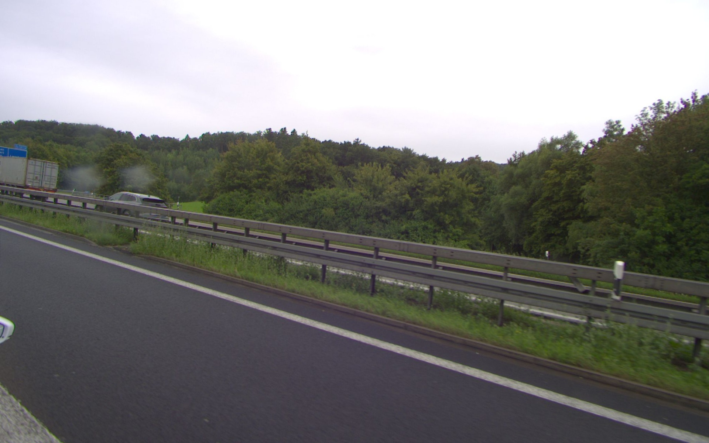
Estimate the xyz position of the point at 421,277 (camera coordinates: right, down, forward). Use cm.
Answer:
(125, 84, 697)

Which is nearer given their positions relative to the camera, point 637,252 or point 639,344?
point 639,344

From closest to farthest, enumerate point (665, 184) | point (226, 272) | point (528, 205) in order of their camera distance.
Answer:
point (226, 272), point (665, 184), point (528, 205)

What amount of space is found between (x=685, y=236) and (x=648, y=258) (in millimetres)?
1835

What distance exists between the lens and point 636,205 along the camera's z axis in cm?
1993

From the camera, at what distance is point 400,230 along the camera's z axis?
25.3 meters

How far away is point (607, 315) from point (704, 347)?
1276 mm

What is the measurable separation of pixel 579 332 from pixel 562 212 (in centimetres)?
3235

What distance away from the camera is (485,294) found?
6329mm

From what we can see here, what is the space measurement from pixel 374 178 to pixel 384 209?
3.76m

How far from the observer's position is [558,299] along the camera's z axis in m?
5.84

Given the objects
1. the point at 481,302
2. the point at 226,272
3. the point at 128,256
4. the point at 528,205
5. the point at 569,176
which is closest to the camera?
the point at 481,302

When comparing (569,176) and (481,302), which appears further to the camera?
(569,176)

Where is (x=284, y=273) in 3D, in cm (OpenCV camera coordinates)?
(-172, 97, 879)

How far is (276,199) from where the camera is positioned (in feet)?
111

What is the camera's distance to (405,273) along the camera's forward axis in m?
7.16

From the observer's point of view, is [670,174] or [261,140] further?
[261,140]

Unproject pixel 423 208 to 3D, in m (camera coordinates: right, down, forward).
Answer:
(4.99, -1.66, 26.84)

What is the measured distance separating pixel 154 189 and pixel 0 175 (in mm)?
17547

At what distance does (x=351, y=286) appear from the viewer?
829 centimetres

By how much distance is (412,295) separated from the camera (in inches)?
314

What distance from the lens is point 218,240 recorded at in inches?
389

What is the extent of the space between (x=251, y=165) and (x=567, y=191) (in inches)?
1223
